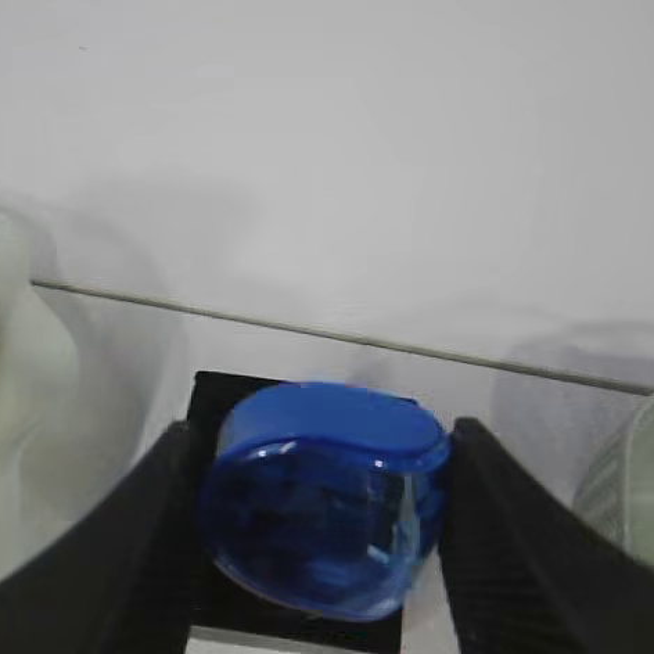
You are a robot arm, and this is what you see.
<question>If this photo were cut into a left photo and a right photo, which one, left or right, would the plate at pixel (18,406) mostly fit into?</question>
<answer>left</answer>
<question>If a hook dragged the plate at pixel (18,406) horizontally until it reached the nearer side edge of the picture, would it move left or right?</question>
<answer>left</answer>
